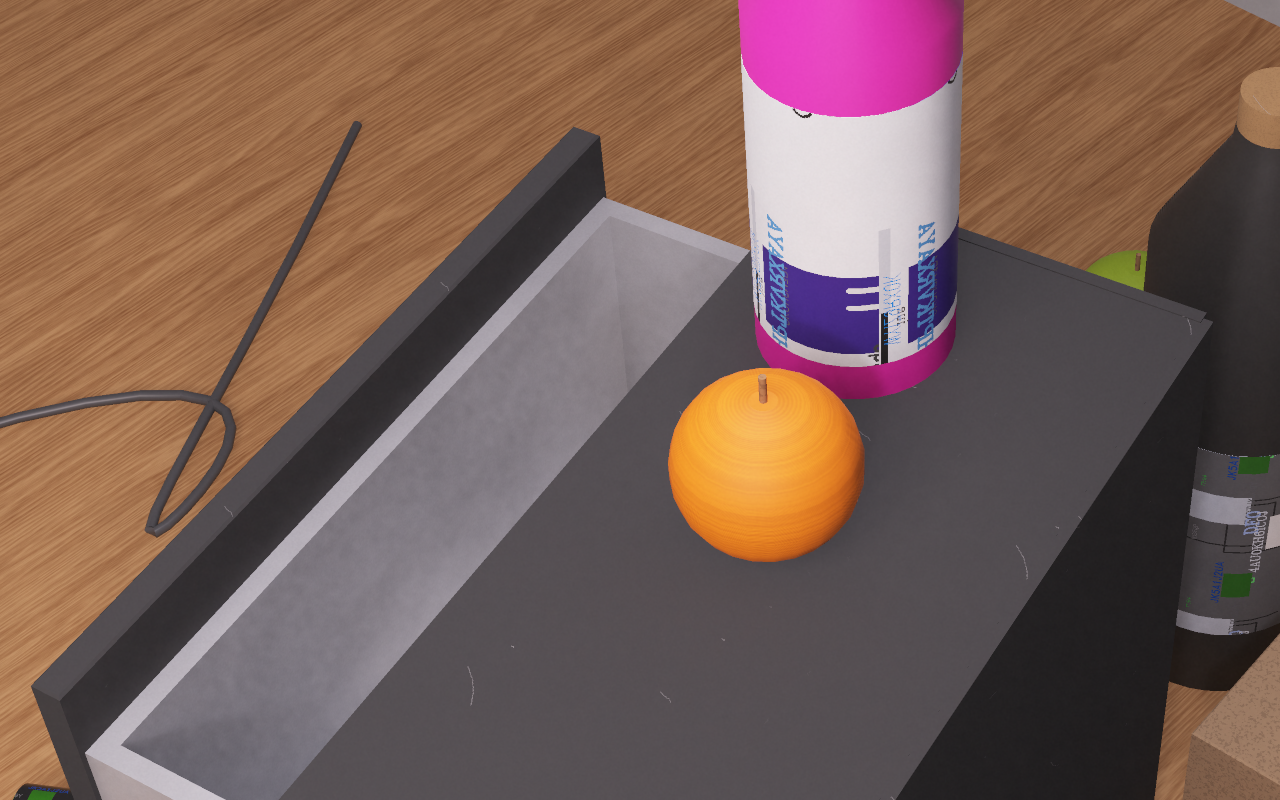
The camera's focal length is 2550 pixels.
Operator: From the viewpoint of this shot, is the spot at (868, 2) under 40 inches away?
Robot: yes
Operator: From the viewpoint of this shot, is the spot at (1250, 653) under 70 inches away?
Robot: yes
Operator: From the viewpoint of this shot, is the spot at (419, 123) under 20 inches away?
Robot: no
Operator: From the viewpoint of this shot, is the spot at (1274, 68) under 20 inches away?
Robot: no
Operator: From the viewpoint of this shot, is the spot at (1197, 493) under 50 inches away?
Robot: yes
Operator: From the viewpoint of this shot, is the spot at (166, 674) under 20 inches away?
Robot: no
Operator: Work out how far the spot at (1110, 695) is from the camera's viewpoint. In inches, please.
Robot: Looks like 35.9 inches.
